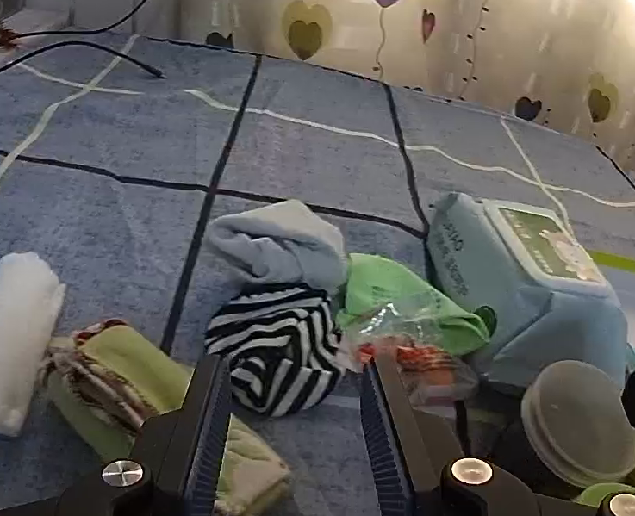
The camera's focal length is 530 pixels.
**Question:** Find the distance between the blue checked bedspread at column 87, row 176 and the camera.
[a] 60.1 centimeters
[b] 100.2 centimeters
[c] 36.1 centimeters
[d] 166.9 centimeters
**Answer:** [c]

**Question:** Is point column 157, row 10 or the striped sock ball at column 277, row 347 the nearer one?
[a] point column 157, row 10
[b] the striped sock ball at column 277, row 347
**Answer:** [b]

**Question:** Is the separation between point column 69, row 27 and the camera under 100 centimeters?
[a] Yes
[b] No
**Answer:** [a]

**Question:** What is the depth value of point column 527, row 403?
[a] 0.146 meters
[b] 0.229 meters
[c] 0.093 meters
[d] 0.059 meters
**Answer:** [b]

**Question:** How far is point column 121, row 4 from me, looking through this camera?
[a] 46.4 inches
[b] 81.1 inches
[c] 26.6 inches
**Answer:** [c]

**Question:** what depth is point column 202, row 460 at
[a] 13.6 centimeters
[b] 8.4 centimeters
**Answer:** [b]

